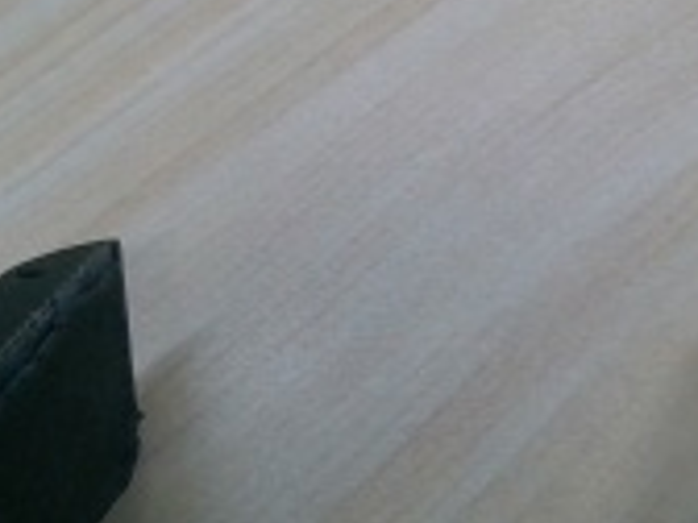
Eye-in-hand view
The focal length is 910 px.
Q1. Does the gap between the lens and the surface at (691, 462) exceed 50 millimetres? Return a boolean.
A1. true

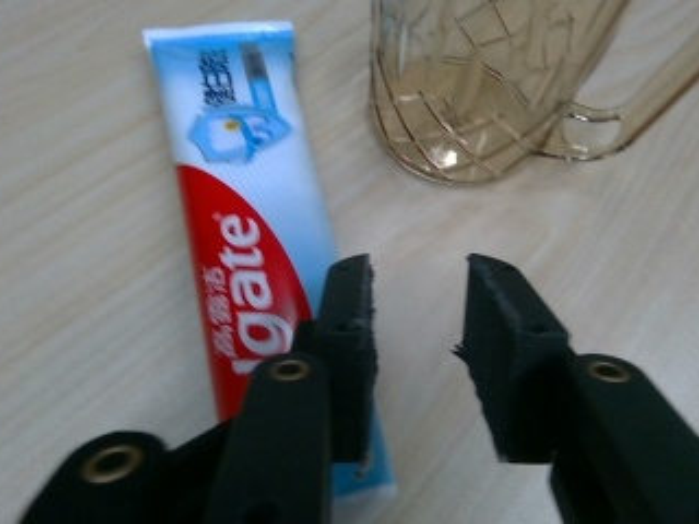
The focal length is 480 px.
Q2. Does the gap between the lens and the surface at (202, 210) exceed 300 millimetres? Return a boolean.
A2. false

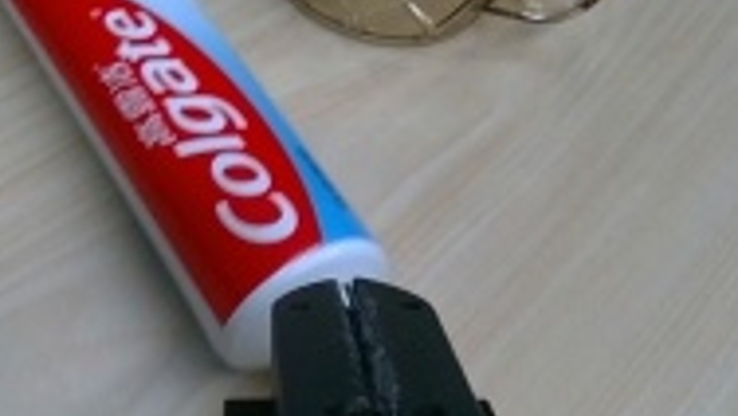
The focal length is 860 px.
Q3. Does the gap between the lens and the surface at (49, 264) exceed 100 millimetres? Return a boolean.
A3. true

